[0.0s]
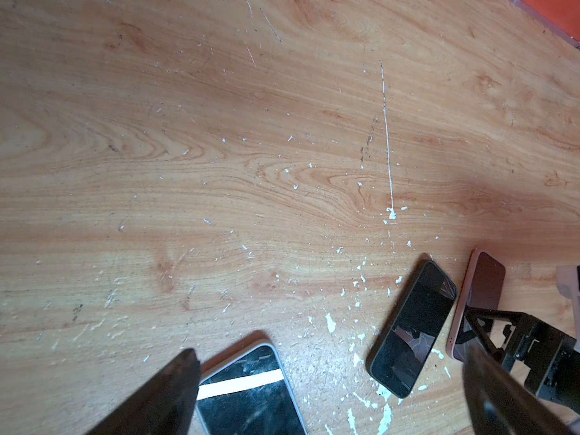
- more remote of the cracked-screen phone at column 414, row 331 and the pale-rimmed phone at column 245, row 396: cracked-screen phone
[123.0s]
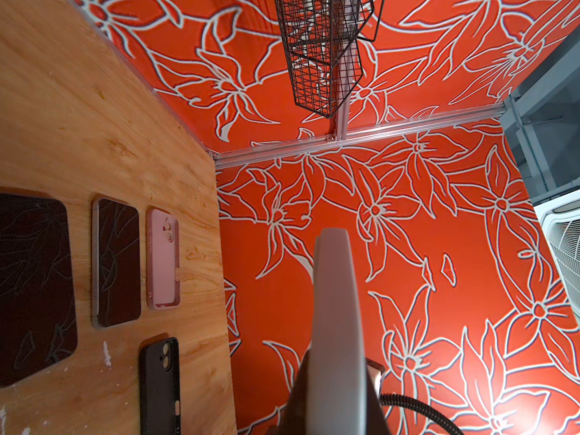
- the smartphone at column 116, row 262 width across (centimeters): 6.1
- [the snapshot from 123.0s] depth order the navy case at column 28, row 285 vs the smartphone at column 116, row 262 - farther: smartphone
